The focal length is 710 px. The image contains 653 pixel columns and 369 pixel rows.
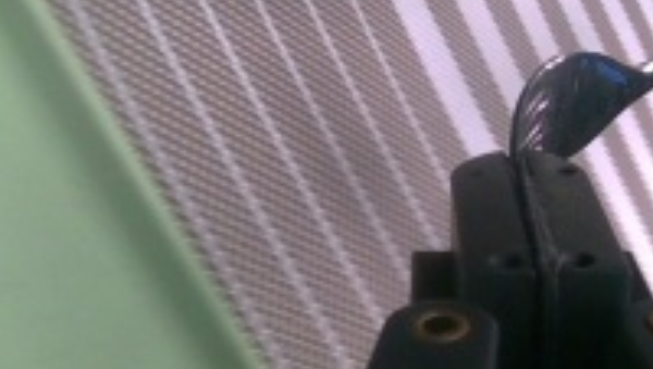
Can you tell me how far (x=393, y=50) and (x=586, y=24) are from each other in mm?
86

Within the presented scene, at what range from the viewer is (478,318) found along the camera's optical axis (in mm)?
75

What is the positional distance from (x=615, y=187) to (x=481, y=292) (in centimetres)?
15.8

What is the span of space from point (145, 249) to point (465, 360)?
0.274ft

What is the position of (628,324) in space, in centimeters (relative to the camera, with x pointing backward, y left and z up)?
(-7.1, -3.2, -1.5)

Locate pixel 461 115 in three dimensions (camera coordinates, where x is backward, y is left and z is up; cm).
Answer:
(-19.2, -3.8, 1.9)

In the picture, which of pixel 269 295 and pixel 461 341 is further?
pixel 269 295

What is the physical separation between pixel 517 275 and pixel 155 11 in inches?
4.07

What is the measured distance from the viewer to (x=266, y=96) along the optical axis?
0.163 meters

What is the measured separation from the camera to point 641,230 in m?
0.224

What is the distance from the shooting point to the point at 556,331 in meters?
0.079

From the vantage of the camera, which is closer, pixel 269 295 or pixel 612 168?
pixel 269 295

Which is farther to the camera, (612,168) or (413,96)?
(612,168)

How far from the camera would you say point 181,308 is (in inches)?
5.47

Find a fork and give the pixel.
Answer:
(576, 99)

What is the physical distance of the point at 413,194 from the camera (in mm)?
179

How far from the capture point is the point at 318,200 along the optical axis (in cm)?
16.5

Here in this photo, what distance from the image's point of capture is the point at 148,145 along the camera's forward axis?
0.487ft
